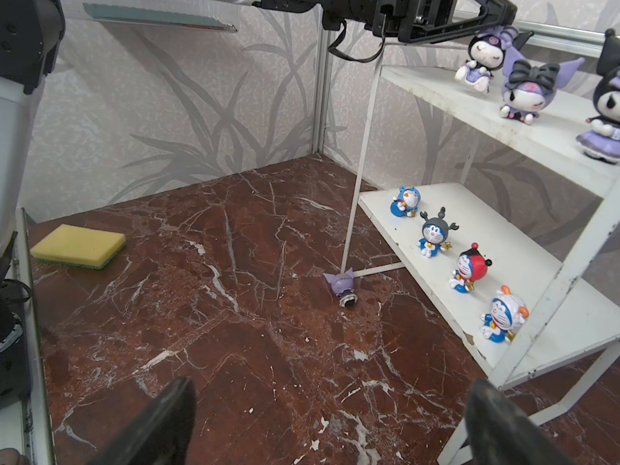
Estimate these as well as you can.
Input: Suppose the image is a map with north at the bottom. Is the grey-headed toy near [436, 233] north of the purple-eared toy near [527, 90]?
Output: Yes
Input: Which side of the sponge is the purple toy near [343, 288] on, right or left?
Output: Right
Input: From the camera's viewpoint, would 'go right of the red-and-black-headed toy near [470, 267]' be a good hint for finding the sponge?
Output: No
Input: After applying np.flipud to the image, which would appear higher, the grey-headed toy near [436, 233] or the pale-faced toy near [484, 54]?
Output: The grey-headed toy
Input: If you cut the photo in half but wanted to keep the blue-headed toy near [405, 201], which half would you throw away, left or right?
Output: Left
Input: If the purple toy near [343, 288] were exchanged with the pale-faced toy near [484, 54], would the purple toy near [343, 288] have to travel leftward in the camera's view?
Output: No
